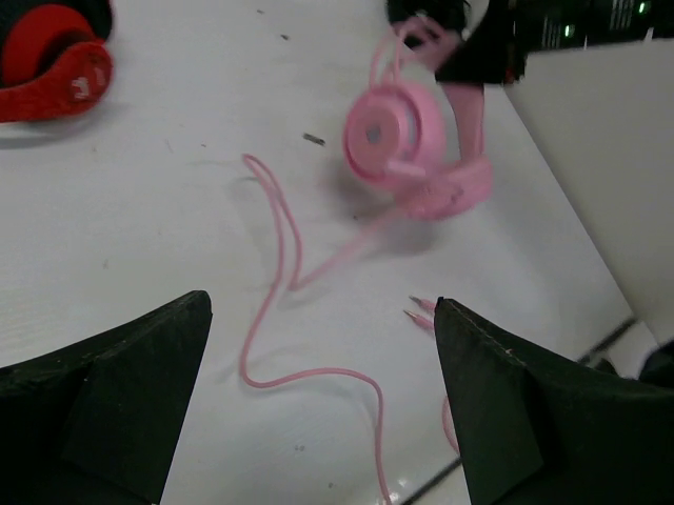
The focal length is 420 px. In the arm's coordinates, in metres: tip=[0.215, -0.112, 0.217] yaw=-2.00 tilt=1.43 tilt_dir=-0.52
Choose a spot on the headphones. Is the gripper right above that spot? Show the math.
Headphones: at (394, 139)
Where the gripper would land: (183, 399)
Error right in the image ≈ 0.126 m
Error up in the image ≈ 0.232 m
Image right, in the arm's axes = (cos(yaw), sin(yaw)) = (cos(-2.00), sin(-2.00)) = (-0.416, -0.909)
Image up, in the arm's axes = (-sin(yaw), cos(yaw)) = (0.909, -0.416)
Move = error right × image right + error up × image up = 0.126 × (-0.416, -0.909) + 0.232 × (0.909, -0.416) = (0.158, -0.211) m
Goal = tip + move = (0.215, -0.112) + (0.158, -0.211) = (0.373, -0.323) m
Length of the move = √(0.158² + (-0.211)²) = 0.264 m
Lined up (within 0.02 m)? 0.264 ≥ 0.02, so no
